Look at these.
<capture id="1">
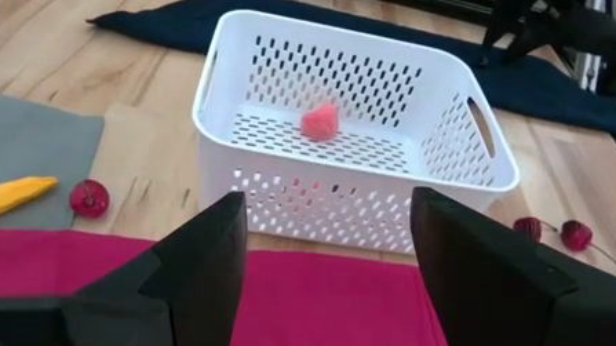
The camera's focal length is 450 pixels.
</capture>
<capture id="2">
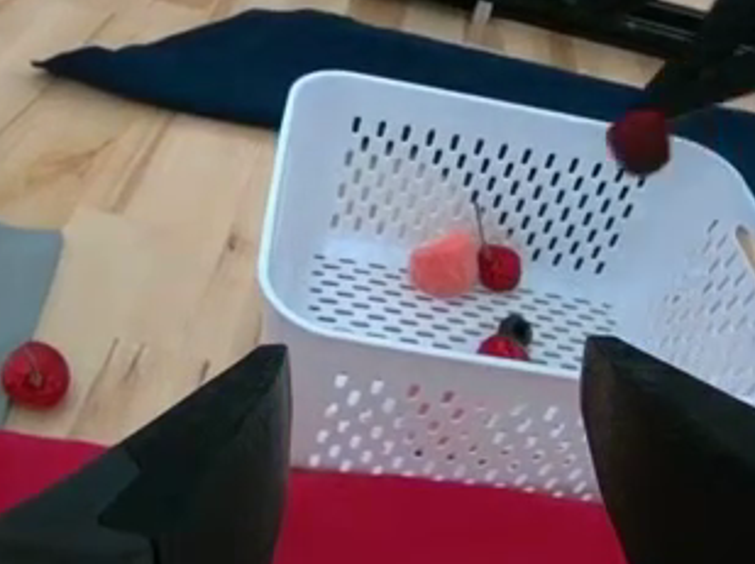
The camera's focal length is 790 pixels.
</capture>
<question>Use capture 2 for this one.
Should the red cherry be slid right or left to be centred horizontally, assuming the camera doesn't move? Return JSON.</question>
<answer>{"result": "right"}</answer>
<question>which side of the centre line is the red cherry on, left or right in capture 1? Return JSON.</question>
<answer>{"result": "left"}</answer>
